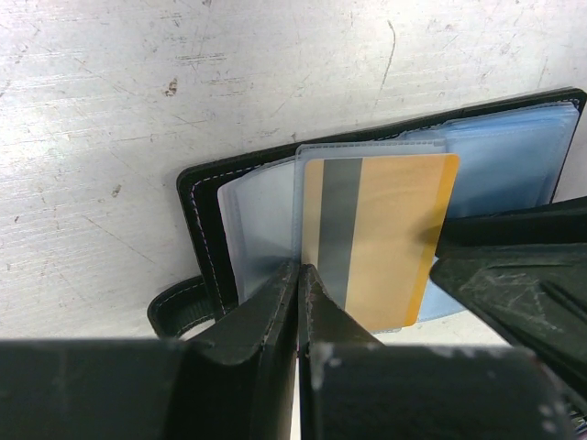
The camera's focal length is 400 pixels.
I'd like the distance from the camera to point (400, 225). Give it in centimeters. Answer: 15.0 cm.
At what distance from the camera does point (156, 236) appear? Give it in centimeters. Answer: 12.8 cm.
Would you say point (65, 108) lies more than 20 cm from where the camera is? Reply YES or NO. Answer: NO.
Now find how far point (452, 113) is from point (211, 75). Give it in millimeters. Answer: 85 mm.
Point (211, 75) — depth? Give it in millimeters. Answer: 107 mm.
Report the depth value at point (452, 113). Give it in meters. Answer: 0.140 m.
